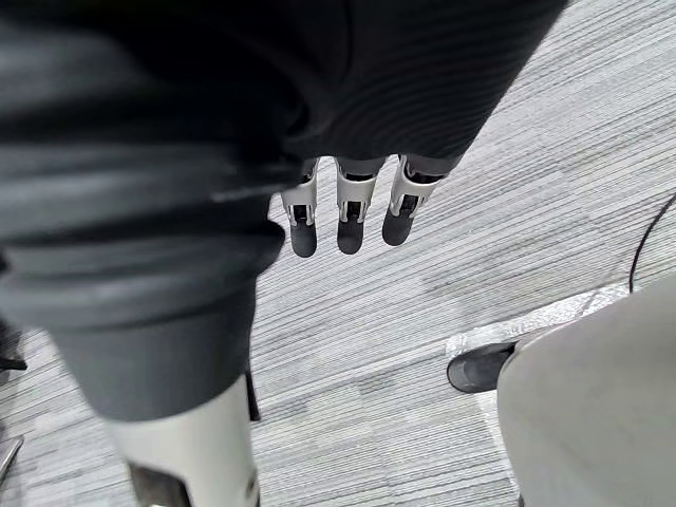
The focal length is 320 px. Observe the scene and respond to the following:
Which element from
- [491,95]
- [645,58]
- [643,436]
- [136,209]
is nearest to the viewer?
[136,209]

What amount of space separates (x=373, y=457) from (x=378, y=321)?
0.759ft

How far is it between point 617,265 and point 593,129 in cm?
22.9

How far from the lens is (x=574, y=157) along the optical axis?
0.519 m

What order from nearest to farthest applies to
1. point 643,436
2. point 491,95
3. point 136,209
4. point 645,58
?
point 136,209 → point 491,95 → point 643,436 → point 645,58

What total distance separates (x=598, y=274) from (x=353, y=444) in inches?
19.03

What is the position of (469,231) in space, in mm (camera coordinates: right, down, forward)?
(247, -60, 552)

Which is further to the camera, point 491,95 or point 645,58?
point 645,58

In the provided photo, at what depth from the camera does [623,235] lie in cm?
47.9

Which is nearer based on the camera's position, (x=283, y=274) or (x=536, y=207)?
(x=536, y=207)

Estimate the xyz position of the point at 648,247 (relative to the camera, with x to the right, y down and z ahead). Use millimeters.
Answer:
(481, -28, 466)

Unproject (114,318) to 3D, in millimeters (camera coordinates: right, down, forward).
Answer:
(-29, 7, 44)

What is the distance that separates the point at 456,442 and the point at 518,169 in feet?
1.527

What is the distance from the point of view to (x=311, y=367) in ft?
1.999

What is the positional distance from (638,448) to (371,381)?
0.461 m

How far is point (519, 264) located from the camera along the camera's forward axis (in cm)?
51.8

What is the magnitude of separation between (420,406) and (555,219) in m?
0.378

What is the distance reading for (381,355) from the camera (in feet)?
1.863

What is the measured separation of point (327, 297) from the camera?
62.3 centimetres

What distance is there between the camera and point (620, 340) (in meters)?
0.149

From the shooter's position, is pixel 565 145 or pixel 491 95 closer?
pixel 491 95

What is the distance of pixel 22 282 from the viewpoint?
1.60 inches

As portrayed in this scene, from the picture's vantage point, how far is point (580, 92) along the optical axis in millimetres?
531
